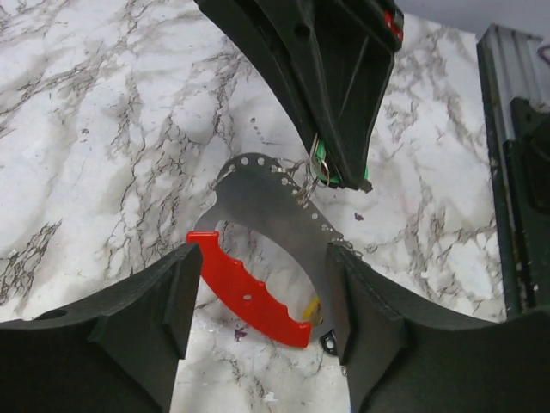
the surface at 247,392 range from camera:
22.4 cm.
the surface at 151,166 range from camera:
31.5 cm.
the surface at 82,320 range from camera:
6.9 cm.
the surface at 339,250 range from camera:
13.8 cm.
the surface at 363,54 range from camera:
18.7 cm.
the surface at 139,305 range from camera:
8.9 cm.
